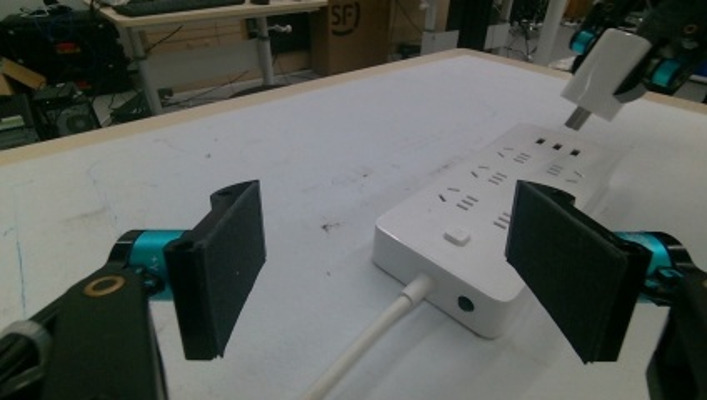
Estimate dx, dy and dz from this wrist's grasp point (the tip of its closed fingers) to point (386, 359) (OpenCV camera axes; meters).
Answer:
(0.006, 0.076, 0.065)

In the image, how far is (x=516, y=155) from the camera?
286mm

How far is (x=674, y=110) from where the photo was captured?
17.82 inches

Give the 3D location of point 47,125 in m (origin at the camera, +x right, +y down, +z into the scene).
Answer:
(-1.092, -0.266, 1.279)

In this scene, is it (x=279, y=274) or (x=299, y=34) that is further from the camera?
(x=299, y=34)

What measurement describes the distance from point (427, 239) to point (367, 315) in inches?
2.11

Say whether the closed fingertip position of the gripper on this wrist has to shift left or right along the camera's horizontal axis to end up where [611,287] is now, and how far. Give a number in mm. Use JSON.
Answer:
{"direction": "right", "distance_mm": 40}

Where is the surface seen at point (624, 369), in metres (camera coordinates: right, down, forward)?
(0.131, 0.082, 0.174)

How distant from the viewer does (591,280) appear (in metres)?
0.075

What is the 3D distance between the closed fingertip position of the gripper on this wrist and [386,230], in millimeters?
98

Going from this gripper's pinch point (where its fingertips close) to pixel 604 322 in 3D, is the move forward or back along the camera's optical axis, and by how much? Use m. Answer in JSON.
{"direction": "back", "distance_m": 0.040}

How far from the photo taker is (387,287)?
0.702 ft

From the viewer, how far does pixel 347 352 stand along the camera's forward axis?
170 millimetres

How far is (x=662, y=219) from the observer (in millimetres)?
270

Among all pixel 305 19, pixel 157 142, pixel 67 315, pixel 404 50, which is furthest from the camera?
pixel 404 50

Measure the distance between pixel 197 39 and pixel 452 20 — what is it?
166.1 centimetres

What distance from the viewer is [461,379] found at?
0.169 meters

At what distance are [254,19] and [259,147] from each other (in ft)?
5.772

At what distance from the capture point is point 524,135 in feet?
1.035

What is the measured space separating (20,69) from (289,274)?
8.338 feet

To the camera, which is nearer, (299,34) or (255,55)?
(255,55)

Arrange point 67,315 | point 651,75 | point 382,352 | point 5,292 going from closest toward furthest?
point 67,315
point 382,352
point 5,292
point 651,75

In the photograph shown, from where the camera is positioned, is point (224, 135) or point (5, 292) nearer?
point (5, 292)

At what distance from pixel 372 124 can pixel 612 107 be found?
22.3 centimetres

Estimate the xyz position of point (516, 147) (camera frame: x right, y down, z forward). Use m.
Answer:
(0.133, -0.043, 0.296)

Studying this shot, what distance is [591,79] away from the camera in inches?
9.58

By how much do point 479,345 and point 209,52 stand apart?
1887 mm
